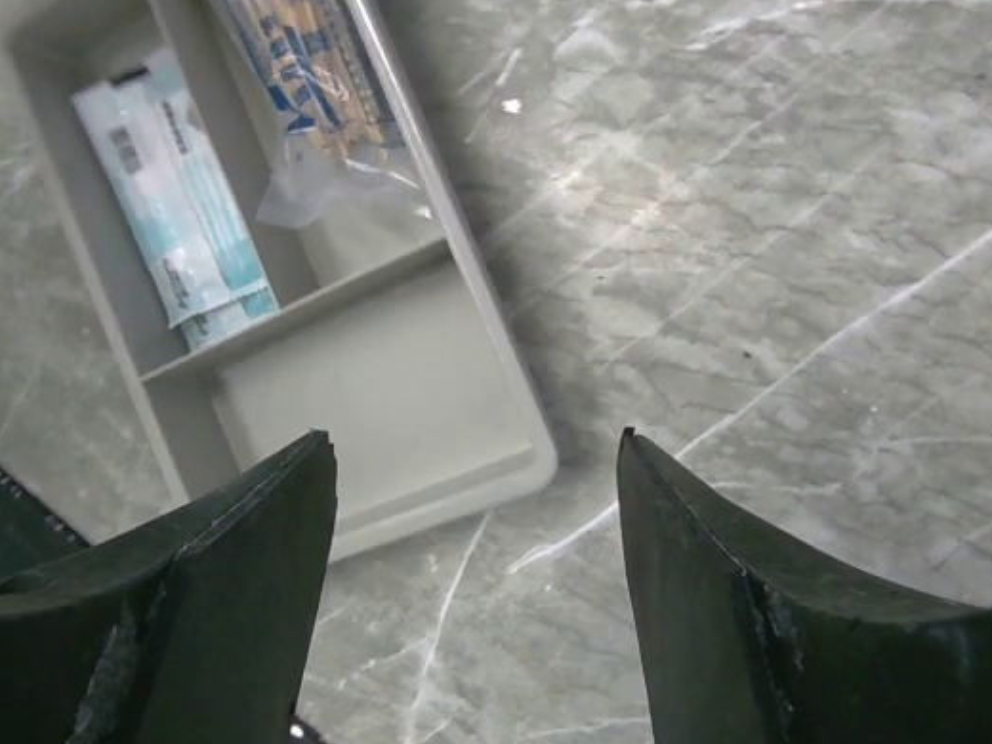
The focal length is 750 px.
What's the left-right separation from the fingertips to the grey insert tray at x=386, y=351 in centimetres?
Answer:
left 4.1
gripper pushed 19 centimeters where it points... still short of the grey insert tray at x=386, y=351? Yes or no?
Answer:
No.
